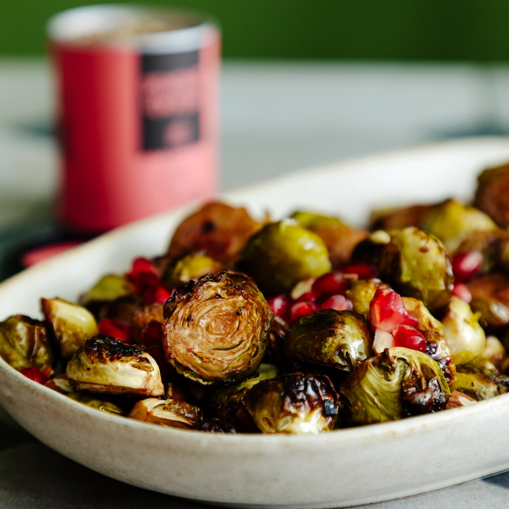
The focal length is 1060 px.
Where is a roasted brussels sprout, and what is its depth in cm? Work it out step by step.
Location: (217, 328)
Edge pixels: (184, 375), (250, 279)
Apparent size = √((250 − 184)² + (375 − 279)²) = 116 px
Real size ≈ 3.2 cm
Distance = focal length × real size / apparent size = 1060 × 3.2 / 116 = 29.2 cm
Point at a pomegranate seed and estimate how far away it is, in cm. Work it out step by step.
Location: (387, 310)
Edge pixels: (386, 288), (388, 331)
Apparent size = √((388 − 386)² + (331 − 288)²) = 43 px
Real size ≈ 1.2 cm
Distance = focal length × real size / apparent size = 1060 × 1.2 / 43 = 29.6 cm
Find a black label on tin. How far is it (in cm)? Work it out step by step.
Location: (170, 100)
Edge pixels: (168, 147), (172, 54)
Apparent size = √((172 − 168)² + (147 − 54)²) = 93 px
Real size ≈ 3.9 cm
Distance = focal length × real size / apparent size = 1060 × 3.9 / 93 = 44.5 cm
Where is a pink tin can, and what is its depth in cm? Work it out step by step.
Location: (135, 112)
Edge pixels: (127, 222), (141, 8)
Apparent size = √((141 − 127)² + (222 − 8)²) = 214 px
Real size ≈ 9.1 cm
Distance = focal length × real size / apparent size = 1060 × 9.1 / 214 = 45.1 cm
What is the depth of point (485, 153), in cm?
44.8
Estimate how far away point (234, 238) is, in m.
0.36
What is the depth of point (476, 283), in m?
0.35
